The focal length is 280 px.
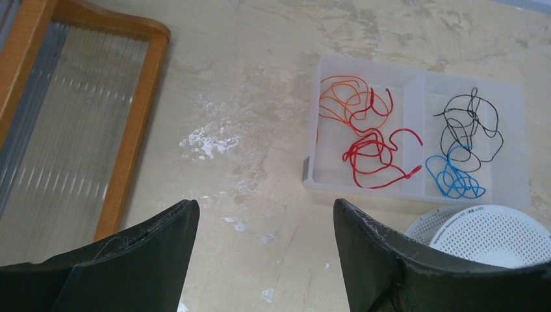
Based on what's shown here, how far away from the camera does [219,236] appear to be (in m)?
0.359

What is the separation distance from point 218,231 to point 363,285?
11.36 inches

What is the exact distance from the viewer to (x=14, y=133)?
34.9 centimetres

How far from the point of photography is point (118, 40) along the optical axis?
0.387m

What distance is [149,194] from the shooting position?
35.9cm

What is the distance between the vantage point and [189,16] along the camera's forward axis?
16.20 inches

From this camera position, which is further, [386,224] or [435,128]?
[435,128]

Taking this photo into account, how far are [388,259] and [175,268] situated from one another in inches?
3.32

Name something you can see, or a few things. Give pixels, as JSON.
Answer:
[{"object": "clear plastic tray", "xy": [325, 177]}]

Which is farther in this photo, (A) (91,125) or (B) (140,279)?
(A) (91,125)

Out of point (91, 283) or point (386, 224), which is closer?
point (91, 283)

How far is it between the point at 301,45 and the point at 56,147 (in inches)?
14.25

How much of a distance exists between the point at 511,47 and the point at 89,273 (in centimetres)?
63.1

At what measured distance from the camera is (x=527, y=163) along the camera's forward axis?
0.363 metres

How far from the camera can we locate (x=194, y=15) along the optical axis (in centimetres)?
41.3

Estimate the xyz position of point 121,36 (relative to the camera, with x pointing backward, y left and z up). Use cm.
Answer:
(-38.7, 22.1, 17.2)

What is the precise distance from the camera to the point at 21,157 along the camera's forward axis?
34.6 cm

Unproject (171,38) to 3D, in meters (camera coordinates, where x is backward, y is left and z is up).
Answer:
(-0.402, 0.157, 0.174)
